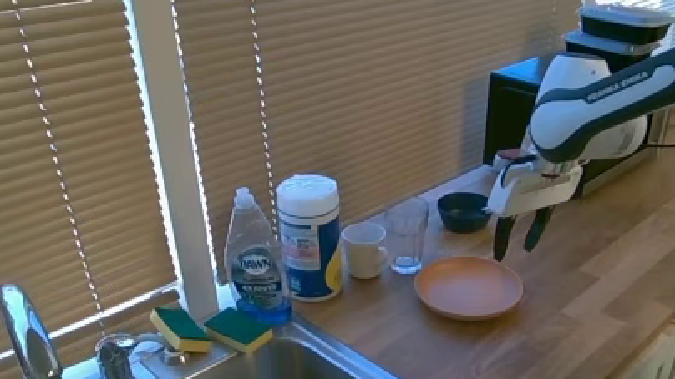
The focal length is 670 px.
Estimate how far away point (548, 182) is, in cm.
109.8
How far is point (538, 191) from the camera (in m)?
1.086
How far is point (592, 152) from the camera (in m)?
0.925
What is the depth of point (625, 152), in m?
0.964
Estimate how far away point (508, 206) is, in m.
1.049
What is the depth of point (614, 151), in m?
0.946
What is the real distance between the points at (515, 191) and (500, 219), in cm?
7.4
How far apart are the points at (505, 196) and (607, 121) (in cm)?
22.5
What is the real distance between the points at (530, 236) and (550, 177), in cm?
14.8
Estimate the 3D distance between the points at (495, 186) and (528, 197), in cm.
6.7
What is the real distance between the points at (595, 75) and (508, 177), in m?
0.190
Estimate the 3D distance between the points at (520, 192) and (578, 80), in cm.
18.7
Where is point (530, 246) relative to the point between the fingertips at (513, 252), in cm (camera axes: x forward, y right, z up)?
1.9, 3.4, 1.2
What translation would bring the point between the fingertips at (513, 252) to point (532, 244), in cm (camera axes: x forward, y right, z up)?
1.5, 3.6, 1.5
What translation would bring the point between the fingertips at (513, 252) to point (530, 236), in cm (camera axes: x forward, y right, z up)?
1.4, 3.3, 3.0
